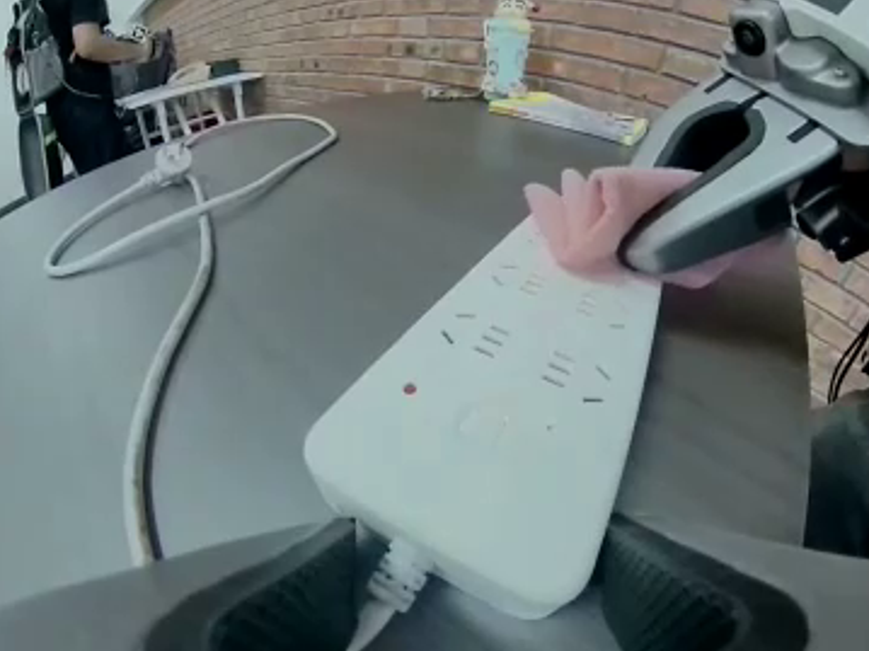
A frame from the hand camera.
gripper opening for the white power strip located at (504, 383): 8.3 cm
